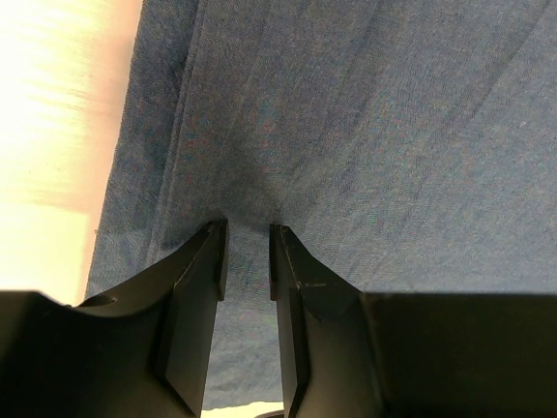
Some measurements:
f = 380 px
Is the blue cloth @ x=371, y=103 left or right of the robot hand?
Right, that's it.
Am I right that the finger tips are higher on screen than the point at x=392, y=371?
Yes.
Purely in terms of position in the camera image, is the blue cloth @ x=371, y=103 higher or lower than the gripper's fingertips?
In the camera image, the blue cloth @ x=371, y=103 appears higher than the gripper's fingertips.
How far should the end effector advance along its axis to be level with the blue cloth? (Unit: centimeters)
Approx. 2.1 cm.
